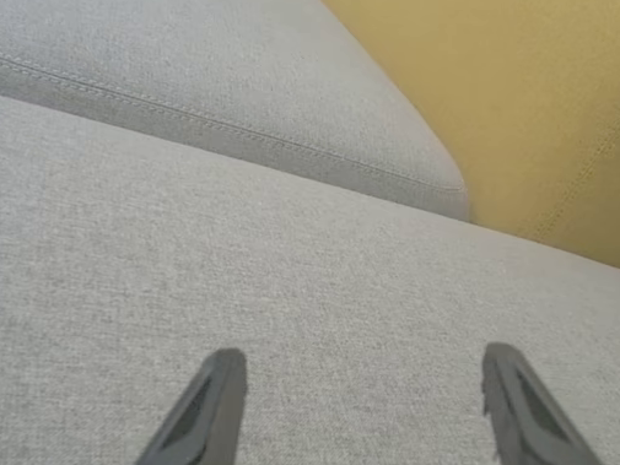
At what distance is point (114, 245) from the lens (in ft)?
0.787

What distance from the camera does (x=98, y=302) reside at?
209 millimetres

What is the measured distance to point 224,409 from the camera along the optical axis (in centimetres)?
9.0

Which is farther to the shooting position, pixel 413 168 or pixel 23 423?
pixel 413 168

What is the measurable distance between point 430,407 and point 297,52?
528mm

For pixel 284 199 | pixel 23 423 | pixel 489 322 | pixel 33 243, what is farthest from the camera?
pixel 284 199

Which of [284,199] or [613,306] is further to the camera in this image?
[613,306]

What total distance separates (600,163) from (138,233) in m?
0.518

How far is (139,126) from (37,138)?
0.696 feet

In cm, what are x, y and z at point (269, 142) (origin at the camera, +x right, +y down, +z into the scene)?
(-3.4, -7.7, 54.6)

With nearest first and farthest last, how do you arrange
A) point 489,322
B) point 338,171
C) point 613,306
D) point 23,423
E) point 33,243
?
point 23,423, point 33,243, point 489,322, point 613,306, point 338,171

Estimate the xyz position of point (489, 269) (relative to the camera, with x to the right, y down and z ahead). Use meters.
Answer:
(0.113, 0.023, 0.371)

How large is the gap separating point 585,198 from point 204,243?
1.629ft

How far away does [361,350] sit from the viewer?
0.240m

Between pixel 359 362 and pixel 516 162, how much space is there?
20.13 inches

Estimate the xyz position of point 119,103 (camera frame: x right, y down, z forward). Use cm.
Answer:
(-14.6, -9.8, 49.5)

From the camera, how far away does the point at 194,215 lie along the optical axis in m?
0.286

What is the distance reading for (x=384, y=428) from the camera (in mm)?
208

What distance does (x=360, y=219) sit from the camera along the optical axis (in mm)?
363

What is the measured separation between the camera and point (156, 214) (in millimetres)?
275

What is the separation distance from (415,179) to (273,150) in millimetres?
156

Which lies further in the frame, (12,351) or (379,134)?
(379,134)

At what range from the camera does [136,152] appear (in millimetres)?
325
